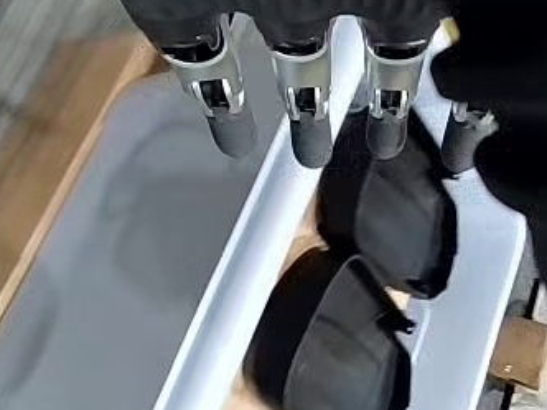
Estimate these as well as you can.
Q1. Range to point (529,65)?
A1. Around 0.054 meters.

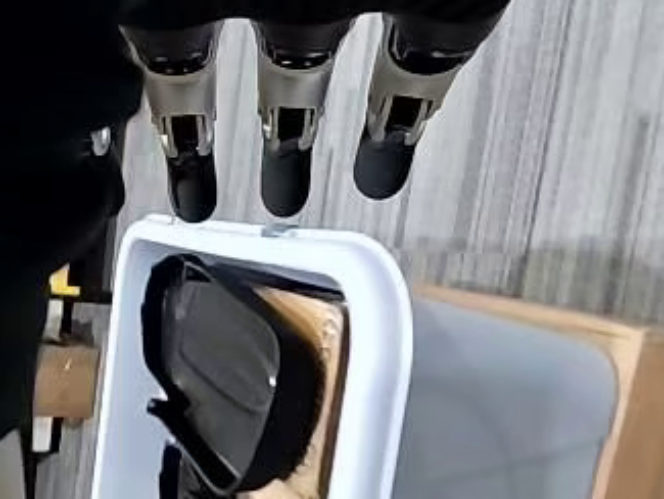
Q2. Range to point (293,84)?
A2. Around 0.143 meters.

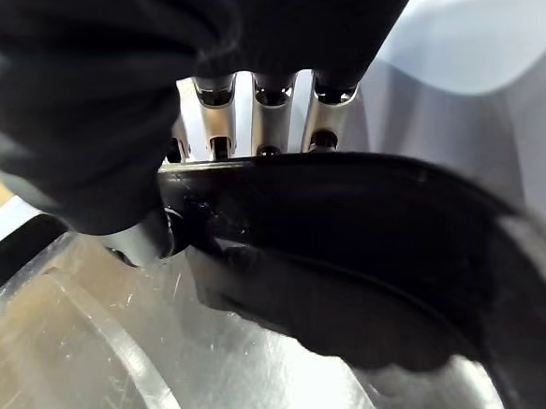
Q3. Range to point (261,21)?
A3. Around 0.065 meters.

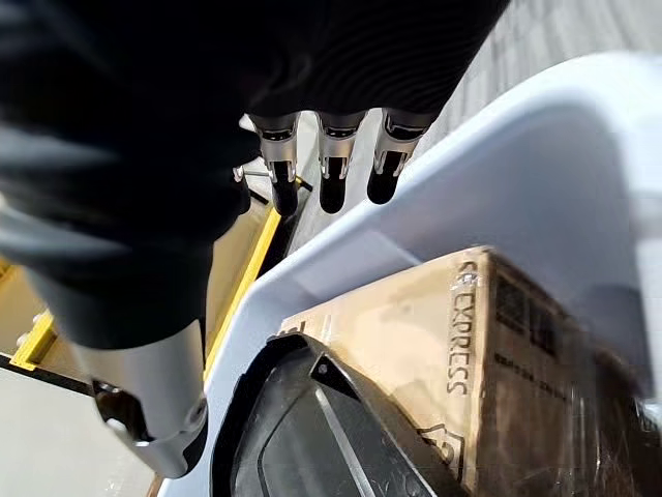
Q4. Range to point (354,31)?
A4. Around 0.061 meters.

